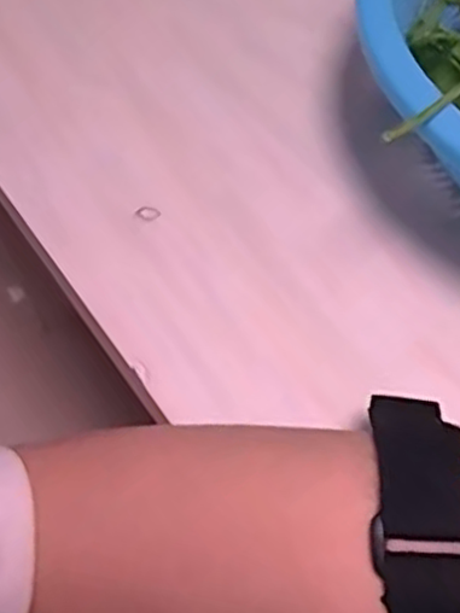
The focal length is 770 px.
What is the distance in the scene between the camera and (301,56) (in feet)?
1.214

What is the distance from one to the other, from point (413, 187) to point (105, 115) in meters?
0.143

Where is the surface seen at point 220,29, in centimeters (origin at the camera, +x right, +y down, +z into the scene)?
(-0.5, -13.9, 36.9)

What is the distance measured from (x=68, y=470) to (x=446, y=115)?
161 millimetres

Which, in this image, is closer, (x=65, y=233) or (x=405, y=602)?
(x=405, y=602)

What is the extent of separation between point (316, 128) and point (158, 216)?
0.083m

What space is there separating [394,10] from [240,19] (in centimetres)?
11.2

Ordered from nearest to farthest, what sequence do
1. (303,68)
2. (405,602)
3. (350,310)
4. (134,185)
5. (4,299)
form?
1. (405,602)
2. (350,310)
3. (134,185)
4. (303,68)
5. (4,299)

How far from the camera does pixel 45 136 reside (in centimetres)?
34.9

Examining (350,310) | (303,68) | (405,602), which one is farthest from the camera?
(303,68)

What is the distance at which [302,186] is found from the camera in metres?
0.323

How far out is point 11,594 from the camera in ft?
0.730

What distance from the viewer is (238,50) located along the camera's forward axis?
364 mm

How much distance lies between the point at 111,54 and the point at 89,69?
1.3 centimetres

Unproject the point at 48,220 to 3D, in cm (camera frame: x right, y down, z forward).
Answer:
(-7.8, -3.7, 32.6)

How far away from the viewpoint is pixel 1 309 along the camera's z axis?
153.0 centimetres

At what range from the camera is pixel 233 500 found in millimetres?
217

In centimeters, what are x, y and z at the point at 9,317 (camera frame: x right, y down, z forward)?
(-44.4, 2.0, 155.0)

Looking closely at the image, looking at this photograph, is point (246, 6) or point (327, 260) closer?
point (327, 260)

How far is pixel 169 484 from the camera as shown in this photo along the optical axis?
22.4 cm

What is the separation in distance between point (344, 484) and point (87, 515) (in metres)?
0.070

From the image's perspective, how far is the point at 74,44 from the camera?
0.366 metres

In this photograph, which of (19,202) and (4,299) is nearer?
(19,202)
